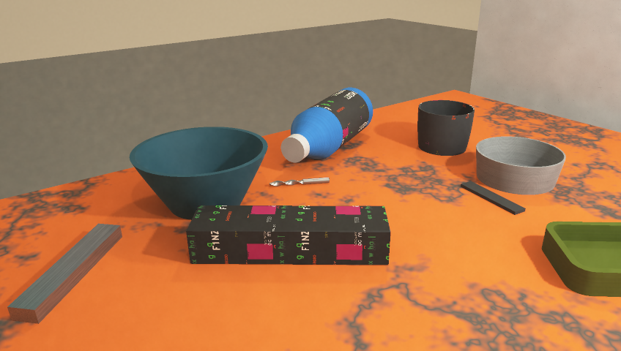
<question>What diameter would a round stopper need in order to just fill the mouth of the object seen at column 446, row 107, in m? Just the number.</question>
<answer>0.065</answer>
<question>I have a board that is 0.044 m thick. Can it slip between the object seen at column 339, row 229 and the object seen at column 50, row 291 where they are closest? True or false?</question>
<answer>True.</answer>
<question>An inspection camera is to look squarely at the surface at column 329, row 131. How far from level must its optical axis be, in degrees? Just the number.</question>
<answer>21</answer>
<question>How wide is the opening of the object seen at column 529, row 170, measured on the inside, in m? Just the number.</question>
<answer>0.088</answer>
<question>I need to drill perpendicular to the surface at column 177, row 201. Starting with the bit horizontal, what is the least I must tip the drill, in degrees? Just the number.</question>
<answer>27</answer>
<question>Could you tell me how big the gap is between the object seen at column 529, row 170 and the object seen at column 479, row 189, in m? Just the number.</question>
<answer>0.011</answer>
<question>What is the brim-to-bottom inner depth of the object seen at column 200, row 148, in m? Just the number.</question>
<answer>0.052</answer>
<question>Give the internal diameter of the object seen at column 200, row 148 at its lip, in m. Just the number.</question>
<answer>0.122</answer>
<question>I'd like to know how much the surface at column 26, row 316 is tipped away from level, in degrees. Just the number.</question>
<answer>90</answer>
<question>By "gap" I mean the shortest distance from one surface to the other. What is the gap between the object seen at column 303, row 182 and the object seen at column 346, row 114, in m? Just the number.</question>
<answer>0.022</answer>
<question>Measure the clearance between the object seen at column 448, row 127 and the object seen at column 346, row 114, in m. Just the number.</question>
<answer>0.065</answer>
